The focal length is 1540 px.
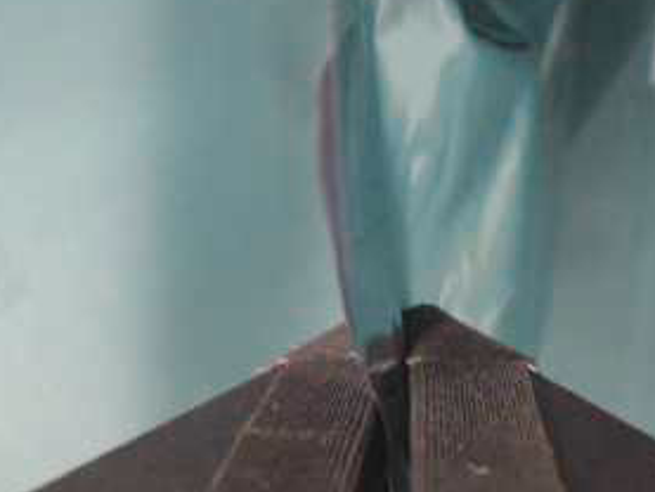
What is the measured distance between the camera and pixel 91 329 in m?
0.326

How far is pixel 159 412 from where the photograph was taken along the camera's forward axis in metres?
0.334

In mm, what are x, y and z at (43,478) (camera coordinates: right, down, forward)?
(-62, 51, 341)

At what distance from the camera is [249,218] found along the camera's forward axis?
0.315m

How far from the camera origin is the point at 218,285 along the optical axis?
0.321m

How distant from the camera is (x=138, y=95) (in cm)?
30.5

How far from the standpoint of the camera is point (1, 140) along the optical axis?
31.1cm

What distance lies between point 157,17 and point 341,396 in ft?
0.633

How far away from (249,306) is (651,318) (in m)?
0.084

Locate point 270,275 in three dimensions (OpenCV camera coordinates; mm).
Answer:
(-12, 6, 319)

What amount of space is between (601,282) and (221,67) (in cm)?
8.9

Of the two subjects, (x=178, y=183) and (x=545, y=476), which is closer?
(x=545, y=476)

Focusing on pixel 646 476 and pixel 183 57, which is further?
pixel 183 57

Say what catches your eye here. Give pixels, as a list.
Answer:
- bag (441,105)

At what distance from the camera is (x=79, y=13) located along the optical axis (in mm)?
300

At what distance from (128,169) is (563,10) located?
0.092 meters

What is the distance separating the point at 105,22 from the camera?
0.984ft
